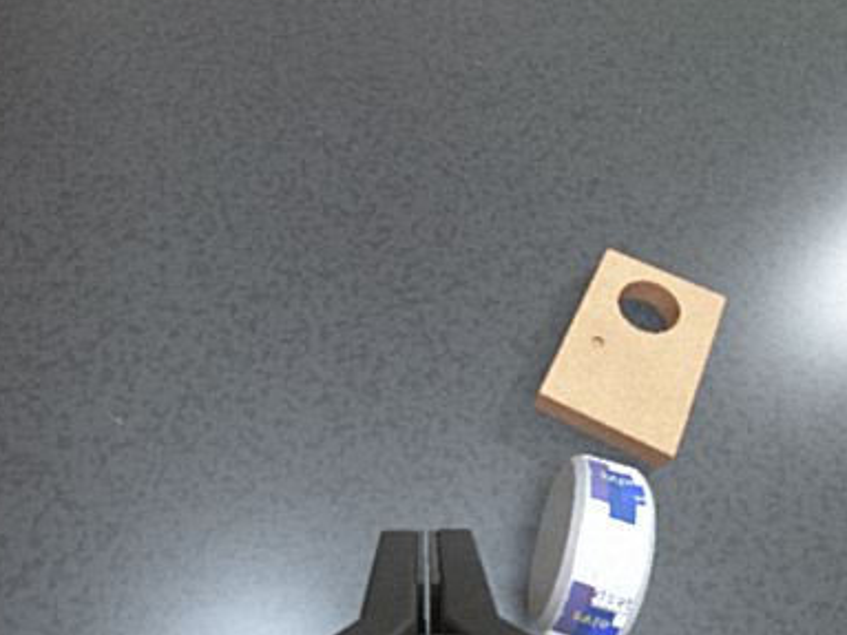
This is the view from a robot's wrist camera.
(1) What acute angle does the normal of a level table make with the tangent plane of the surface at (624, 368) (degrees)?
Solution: 90 degrees
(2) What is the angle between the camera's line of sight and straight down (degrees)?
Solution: 32 degrees
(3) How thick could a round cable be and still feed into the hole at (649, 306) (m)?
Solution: 0.041 metres
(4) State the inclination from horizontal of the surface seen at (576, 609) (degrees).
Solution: 50 degrees
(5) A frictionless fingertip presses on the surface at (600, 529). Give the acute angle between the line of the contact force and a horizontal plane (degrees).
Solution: 88 degrees
